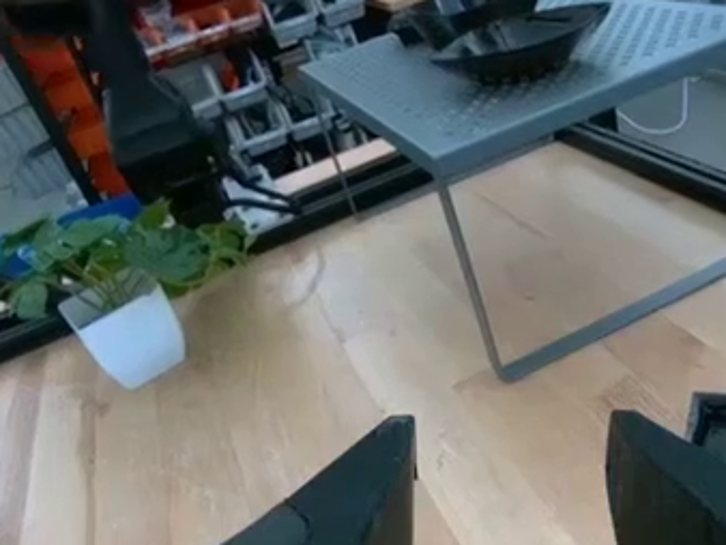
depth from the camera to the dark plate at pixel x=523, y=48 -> Approx. 395 mm
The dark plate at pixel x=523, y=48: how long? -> Approx. 90 mm
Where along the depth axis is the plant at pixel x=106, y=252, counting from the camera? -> Approx. 490 mm
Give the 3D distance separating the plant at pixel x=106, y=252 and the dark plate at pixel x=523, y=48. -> Approx. 317 mm
